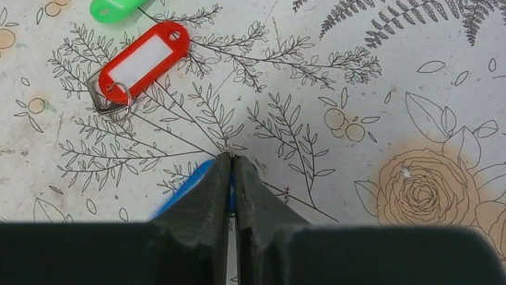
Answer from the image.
Input: How long is the red tag at pixel (155, 52) in reality? Round it.
Output: 5 centimeters
